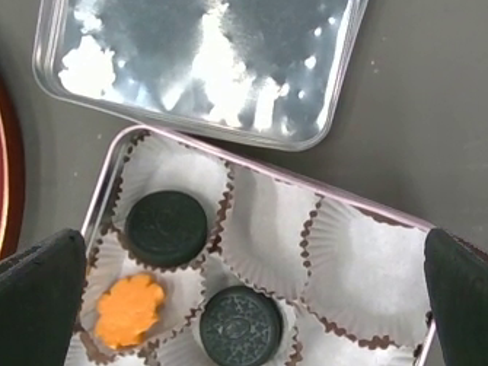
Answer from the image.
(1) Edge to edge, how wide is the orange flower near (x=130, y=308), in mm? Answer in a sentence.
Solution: The true width of the orange flower near (x=130, y=308) is 45 millimetres.
